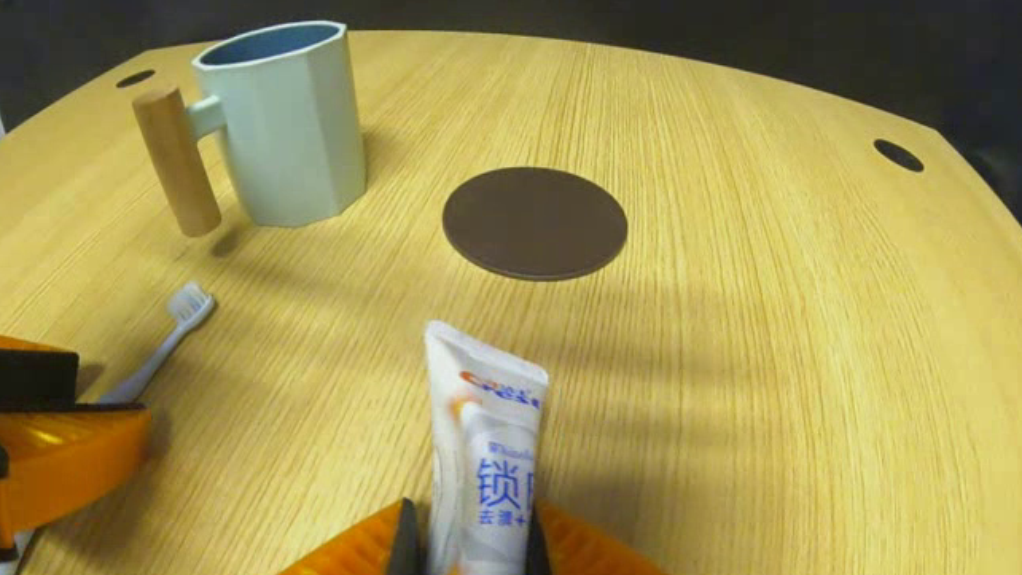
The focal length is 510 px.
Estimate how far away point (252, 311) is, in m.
0.204
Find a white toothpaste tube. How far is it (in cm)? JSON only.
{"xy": [484, 456], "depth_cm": 12.6}
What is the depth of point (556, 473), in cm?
15.2
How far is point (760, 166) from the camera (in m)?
0.279
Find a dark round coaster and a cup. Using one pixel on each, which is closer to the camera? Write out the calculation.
Dark round coaster: at (534, 222), depth ≈ 23.7 cm
Cup: at (290, 121), depth ≈ 19.9 cm
Compare the depths: 19.9 < 23.7
Closer: cup
